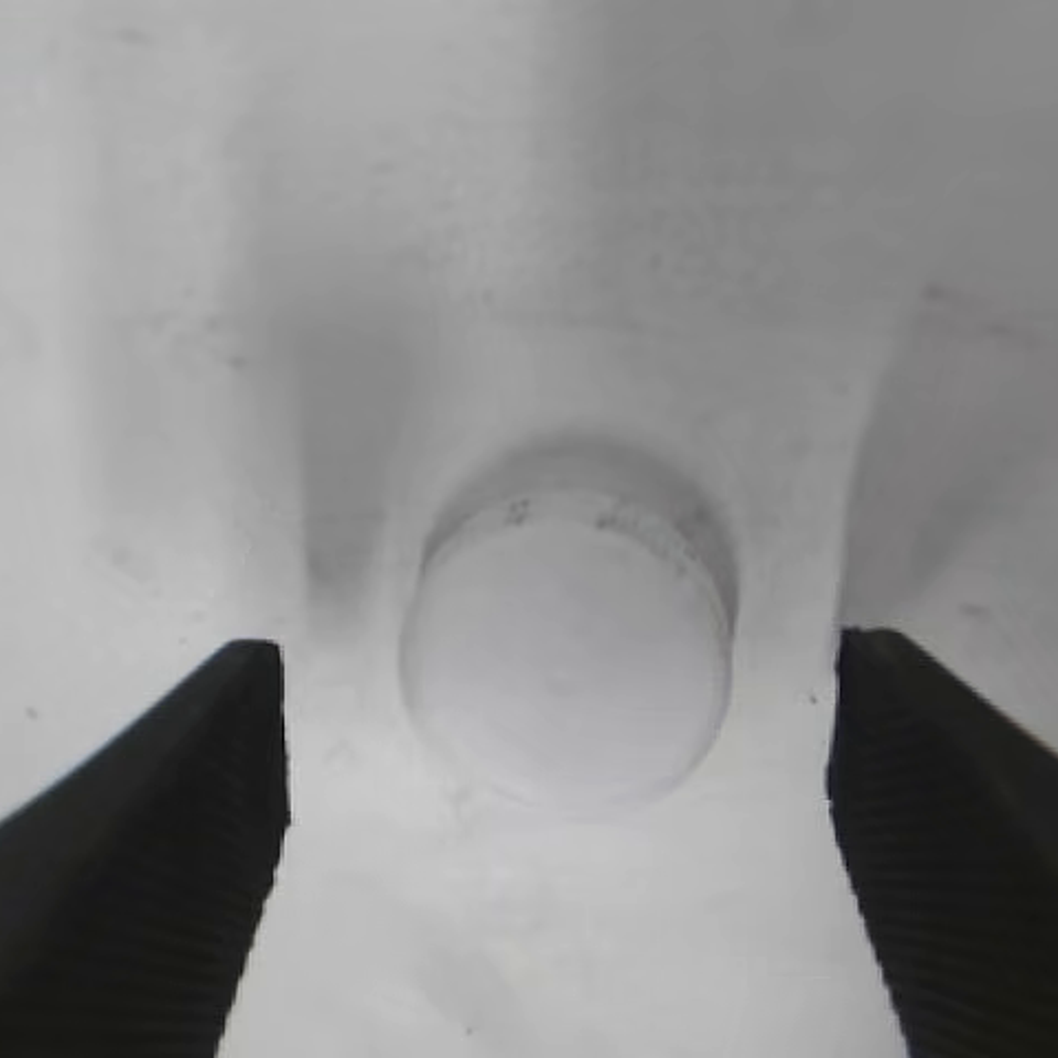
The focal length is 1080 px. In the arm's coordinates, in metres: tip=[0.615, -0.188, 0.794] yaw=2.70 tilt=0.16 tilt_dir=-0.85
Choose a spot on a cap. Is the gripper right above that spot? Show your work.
Cap: pixel (567, 646)
Going straight down, the gripper lands at: (569, 682)
Gap right in the picture ~ 0.000 m
Gap up in the picture ~ 0.004 m
Picture right, in the arm's axes = (cos(yaw), sin(yaw)) = (cos(2.70), sin(2.70)) = (-0.904, 0.427)
Picture up, in the arm's axes = (-sin(yaw), cos(yaw)) = (-0.427, -0.904)
Move = gap right * picture right + gap up * picture up = 0.000 * (-0.904, 0.427) + 0.004 * (-0.427, -0.904) = (-0.002, -0.004) m
New position = tip + move = (0.615, -0.188) + (-0.002, -0.004) = (0.613, -0.192) m
Distance to move = sqrt((-0.002)**2 + (-0.004)**2) = 0.004 m
Lined up (within 0.02 m)? 0.004 < 0.02, so yes
